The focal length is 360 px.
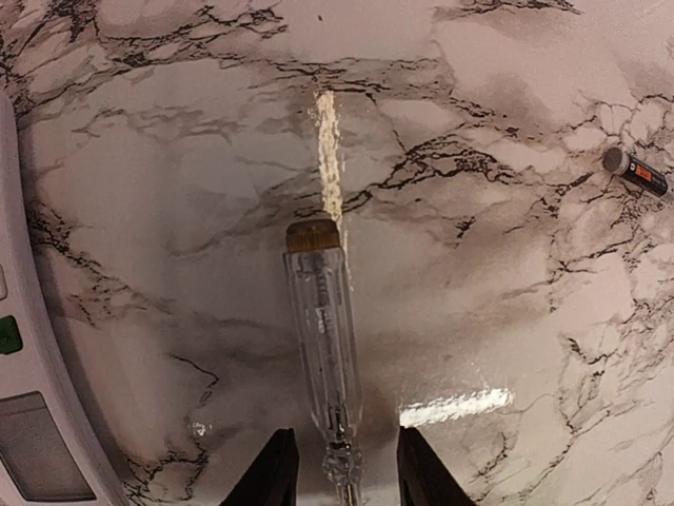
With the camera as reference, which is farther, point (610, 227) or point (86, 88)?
point (610, 227)

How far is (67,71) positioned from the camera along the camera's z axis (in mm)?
81

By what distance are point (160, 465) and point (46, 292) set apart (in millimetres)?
66

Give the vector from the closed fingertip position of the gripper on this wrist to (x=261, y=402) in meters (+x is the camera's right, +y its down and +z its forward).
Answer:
(-0.025, -0.013, 0.002)

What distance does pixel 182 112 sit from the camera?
8.7cm

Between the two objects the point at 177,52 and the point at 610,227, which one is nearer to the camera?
the point at 177,52

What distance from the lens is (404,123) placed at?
9.5cm

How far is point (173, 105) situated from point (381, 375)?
0.098m

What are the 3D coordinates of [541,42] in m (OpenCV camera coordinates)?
(0.073, -0.080, 0.100)

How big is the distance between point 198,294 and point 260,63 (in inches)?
2.64

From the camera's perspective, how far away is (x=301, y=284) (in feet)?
0.300

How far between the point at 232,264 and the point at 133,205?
3.4cm

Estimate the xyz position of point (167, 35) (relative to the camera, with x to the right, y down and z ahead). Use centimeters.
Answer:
(-5.4, -6.9, 8.5)

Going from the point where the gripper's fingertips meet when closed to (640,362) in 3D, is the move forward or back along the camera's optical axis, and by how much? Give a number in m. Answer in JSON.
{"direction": "forward", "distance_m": 0.021}

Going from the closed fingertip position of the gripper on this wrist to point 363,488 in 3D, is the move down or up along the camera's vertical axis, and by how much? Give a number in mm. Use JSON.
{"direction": "down", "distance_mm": 22}

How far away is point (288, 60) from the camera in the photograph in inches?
3.55

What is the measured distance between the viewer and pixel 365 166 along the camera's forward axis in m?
0.095

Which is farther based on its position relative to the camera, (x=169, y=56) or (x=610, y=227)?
(x=610, y=227)

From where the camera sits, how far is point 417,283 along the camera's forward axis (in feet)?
0.322

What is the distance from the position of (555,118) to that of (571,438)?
0.400 ft

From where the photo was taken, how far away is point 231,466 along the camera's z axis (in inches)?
3.72

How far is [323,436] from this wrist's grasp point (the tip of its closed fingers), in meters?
0.008

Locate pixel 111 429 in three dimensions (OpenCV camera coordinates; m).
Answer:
(-0.075, 0.054, 0.089)

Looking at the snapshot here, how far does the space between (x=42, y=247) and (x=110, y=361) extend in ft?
0.138

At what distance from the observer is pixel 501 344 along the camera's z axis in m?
0.103
